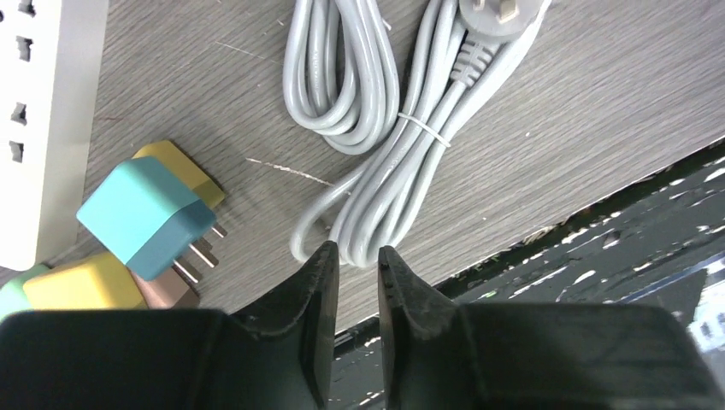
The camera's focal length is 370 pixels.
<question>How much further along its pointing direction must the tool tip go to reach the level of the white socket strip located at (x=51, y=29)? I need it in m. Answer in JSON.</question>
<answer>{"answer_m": 0.08}</answer>
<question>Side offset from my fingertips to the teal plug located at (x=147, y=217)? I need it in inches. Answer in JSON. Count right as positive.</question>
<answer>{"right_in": -4}</answer>
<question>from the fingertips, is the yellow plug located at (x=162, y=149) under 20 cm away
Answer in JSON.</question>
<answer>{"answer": true}</answer>
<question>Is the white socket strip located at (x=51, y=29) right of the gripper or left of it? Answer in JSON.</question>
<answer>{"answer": "left"}</answer>
